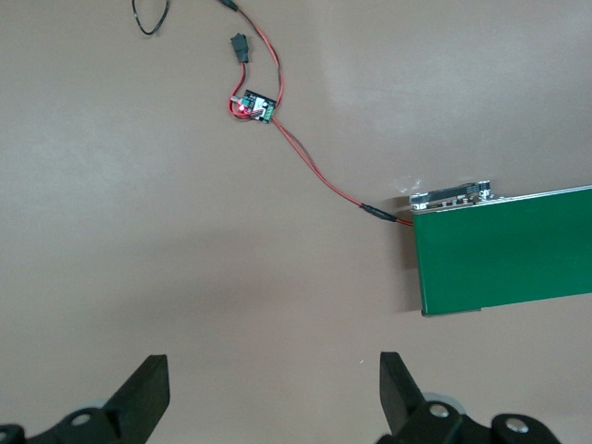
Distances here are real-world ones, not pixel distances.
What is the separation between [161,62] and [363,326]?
0.52m

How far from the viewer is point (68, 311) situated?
60.9 cm

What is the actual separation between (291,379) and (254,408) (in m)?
0.09

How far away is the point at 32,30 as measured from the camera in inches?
20.85

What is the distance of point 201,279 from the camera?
23.23 inches

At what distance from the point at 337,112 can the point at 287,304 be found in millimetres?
315

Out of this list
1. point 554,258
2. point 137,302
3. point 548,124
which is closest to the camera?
point 554,258

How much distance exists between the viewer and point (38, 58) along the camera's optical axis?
0.54 meters

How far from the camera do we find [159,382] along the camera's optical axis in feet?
0.46

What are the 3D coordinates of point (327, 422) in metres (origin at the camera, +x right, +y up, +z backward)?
(0.051, -0.346, -0.628)

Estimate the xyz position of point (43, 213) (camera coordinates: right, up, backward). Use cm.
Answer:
(-41.6, 2.1, -58.0)

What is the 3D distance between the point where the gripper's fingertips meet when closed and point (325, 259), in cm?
41.5

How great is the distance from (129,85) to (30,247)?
31.7 centimetres

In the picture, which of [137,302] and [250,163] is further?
[137,302]

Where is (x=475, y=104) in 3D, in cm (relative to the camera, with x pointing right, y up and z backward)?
(26.1, 18.0, -52.4)

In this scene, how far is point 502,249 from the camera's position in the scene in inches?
19.29

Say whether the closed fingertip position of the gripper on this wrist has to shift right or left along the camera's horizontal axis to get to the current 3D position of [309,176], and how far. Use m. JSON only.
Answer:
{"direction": "right", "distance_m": 0.027}

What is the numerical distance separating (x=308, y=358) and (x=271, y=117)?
0.40 m

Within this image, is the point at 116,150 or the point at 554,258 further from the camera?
the point at 116,150

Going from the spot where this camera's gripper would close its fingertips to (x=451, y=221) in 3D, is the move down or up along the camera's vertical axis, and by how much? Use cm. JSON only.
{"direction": "up", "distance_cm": 6.8}

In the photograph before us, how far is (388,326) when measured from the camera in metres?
0.59

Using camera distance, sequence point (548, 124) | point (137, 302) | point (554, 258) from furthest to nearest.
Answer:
point (137, 302)
point (548, 124)
point (554, 258)

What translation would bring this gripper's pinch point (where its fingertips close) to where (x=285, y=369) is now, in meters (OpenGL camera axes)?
(-0.013, -0.184, -0.449)

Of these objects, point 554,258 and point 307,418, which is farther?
point 307,418

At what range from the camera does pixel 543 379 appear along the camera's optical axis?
59.9 cm

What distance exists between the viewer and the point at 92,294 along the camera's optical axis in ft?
1.98

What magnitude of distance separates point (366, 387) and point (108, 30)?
0.70m
